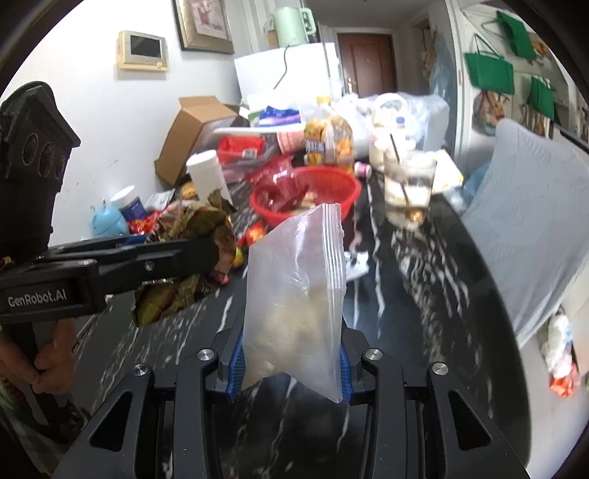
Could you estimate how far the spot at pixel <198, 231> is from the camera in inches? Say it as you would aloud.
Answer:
Four inches
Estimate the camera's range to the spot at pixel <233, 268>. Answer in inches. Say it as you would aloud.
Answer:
Thirteen inches
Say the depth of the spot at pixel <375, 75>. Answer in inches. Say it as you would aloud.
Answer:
One hundred four inches
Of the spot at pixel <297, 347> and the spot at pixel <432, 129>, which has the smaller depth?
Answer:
The spot at pixel <297, 347>
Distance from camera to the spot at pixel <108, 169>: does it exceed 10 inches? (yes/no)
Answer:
Yes
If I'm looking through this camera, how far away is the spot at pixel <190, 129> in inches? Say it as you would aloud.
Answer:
Twenty inches
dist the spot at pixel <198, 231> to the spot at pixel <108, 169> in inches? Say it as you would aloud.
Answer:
Twenty-two inches
